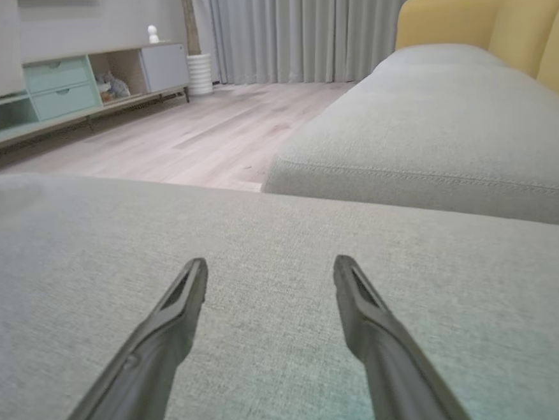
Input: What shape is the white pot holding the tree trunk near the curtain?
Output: roughly cylindrical
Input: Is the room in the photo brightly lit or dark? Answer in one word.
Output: bright
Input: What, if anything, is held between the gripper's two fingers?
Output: nothing
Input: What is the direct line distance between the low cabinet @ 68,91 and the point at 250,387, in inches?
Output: 92.8 inches
